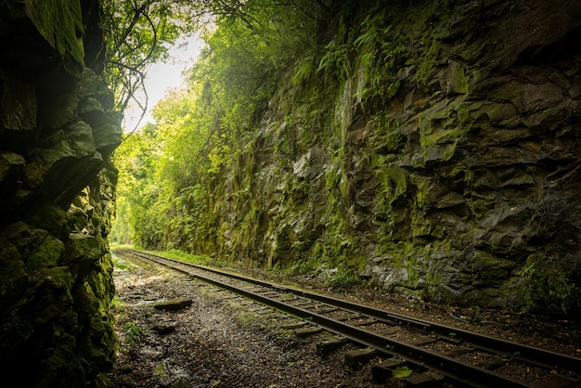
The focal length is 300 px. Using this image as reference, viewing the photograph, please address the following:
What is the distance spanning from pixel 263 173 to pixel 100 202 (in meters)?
9.86

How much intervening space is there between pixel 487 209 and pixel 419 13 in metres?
5.93

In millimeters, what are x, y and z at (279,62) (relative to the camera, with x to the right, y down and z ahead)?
(-555, -6831, 15812)

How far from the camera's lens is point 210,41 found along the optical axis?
1709 cm

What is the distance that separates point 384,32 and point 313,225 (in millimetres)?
7014

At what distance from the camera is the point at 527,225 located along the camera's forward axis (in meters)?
6.04

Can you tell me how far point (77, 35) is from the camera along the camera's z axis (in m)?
3.76

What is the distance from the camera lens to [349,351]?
4516 mm

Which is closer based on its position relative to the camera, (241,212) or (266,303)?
(266,303)

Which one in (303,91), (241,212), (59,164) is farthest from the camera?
(241,212)

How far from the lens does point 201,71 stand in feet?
63.5

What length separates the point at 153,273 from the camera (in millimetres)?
13367

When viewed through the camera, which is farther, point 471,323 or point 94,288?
point 471,323

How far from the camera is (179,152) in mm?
24344

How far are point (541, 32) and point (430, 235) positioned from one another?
191 inches

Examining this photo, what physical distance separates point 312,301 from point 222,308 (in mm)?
2144

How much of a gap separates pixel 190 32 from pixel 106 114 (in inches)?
277

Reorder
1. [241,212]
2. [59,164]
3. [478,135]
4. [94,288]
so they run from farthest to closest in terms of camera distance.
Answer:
[241,212] > [478,135] > [94,288] > [59,164]

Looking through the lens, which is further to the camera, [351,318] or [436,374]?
[351,318]

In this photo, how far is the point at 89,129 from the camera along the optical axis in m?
3.81

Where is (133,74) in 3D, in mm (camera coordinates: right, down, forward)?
(-4093, -3103, 7910)

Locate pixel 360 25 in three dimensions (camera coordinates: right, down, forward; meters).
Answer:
(2.46, -5.90, 10.66)

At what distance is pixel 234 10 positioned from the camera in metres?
10.6
